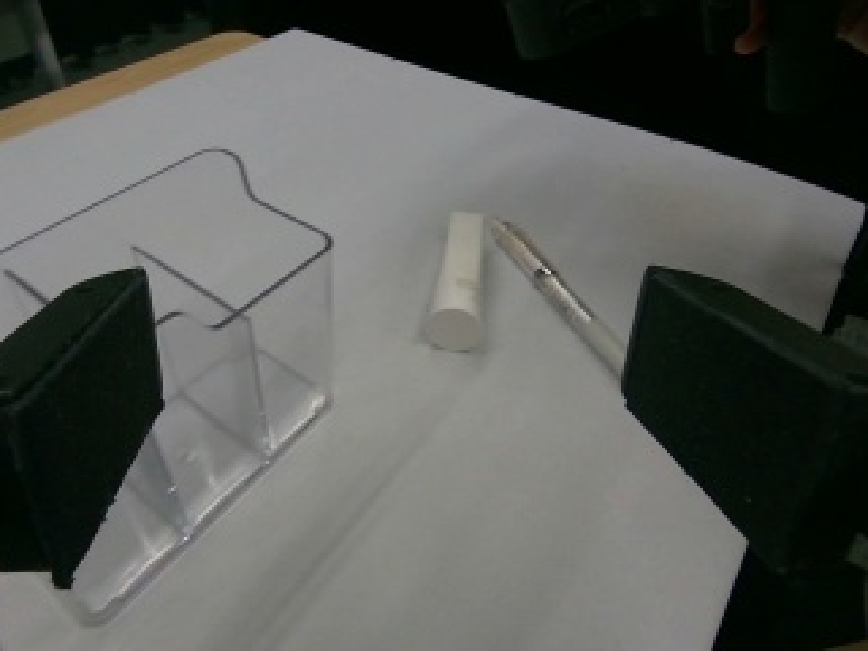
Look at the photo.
Before the grasp: does the short white tube fit within a 1 cm grip aperture? Reply YES or NO.
NO
distance camera the short white tube
roughly 26.6 cm
Distance between the long white pen located at [511, 237] and the short white tube located at [457, 307] please
roughly 8.8 cm
The organizer — depth?
roughly 23.4 cm
